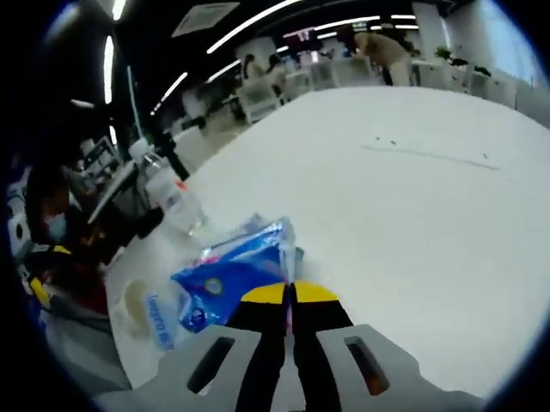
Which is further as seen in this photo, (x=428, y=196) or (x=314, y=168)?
(x=314, y=168)

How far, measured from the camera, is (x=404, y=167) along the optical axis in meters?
0.223

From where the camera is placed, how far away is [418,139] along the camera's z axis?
0.845 feet

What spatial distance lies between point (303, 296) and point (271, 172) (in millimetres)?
276

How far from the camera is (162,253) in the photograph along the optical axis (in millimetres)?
275

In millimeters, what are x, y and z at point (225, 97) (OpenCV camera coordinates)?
(-1292, -2403, 3545)

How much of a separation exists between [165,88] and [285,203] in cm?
470.9

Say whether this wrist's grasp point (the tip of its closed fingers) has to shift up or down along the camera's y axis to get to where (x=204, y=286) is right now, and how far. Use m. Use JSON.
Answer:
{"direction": "down", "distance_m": 0.022}

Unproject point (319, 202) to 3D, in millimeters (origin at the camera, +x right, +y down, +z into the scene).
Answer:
(49, 1, 236)

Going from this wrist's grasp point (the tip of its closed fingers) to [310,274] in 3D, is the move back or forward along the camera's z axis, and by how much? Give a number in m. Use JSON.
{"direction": "forward", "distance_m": 0.040}

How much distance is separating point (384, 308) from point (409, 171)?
0.194m

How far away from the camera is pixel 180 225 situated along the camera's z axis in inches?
10.30

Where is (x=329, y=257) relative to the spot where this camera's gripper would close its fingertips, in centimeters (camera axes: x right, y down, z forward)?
(3.7, 0.0, 4.7)

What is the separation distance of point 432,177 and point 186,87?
184.51 inches

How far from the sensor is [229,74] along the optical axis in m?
3.251

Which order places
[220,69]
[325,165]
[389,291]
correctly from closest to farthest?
[389,291]
[325,165]
[220,69]

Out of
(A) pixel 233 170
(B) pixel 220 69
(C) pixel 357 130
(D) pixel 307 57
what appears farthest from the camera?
(B) pixel 220 69

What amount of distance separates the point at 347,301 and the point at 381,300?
0.030 m

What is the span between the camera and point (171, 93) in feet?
10.234

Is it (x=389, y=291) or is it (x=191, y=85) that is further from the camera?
(x=191, y=85)

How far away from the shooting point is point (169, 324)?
0.485 feet

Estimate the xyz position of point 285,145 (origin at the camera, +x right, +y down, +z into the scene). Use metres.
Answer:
(0.009, -0.132, 0.411)

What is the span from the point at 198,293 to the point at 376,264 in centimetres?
17.2

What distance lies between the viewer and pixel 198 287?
146 millimetres

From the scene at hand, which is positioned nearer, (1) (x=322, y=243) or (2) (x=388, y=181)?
(1) (x=322, y=243)

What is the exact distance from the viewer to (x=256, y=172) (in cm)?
36.0

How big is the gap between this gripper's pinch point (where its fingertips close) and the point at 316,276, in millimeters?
46
